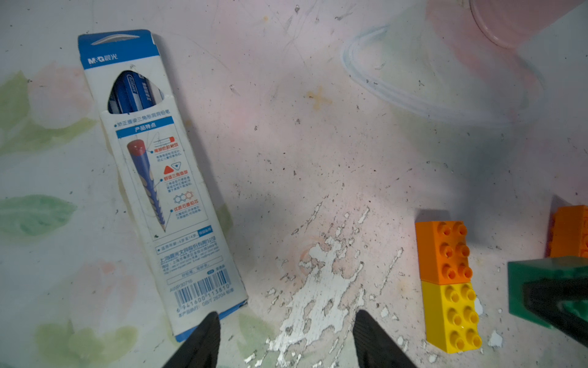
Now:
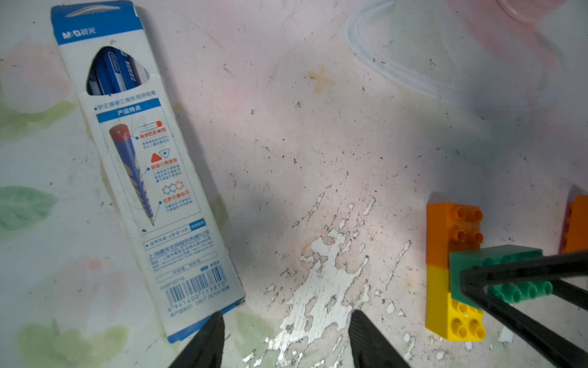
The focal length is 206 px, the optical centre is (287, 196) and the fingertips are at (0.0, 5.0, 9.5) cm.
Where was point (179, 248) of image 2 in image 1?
[188, 253]
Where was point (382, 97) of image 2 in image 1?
[375, 115]
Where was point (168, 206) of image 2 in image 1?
[179, 214]
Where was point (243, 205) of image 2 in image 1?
[247, 213]
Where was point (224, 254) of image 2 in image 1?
[228, 259]
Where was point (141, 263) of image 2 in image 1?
[153, 266]
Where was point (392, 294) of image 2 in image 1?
[386, 299]
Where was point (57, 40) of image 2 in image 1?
[82, 65]
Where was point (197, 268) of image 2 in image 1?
[204, 271]
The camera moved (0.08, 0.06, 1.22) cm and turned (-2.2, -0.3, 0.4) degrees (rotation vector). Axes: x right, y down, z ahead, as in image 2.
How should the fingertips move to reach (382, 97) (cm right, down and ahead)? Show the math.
Same point in image 1: (375, 115)
Lens distortion: small
Corrected for the turn = (375, 115) rotated by (2.2, 0.3, -0.4) degrees = (377, 105)
Parallax in y = 105 - 97 = 8 px, too small to triangulate
Estimated depth ≈ 18.1 cm
Right of the camera ≈ 8.4 cm
Down from the camera ≈ -8.1 cm
Offset = (right, down, depth) - fingertips = (8.4, -8.1, 18.1) - (0.0, 5.0, 9.5) = (8.4, -13.1, 8.6) cm
Between the fingers? no
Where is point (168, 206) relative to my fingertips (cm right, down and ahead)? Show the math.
Same point in image 1: (179, 214)
Lens distortion: small, but non-square pixels can throw off triangulation
Estimated depth ≈ 12.4 cm
Right of the camera = (x - centre x) · depth / focal length = (168 - 287) · 12.4 / 206 = -7.2 cm
Down from the camera = (y - centre y) · depth / focal length = (206 - 196) · 12.4 / 206 = 0.6 cm
Offset = (right, down, depth) - fingertips = (-7.2, 0.6, 12.4) - (0.0, 5.0, 9.5) = (-7.2, -4.4, 2.9) cm
Between the fingers? no
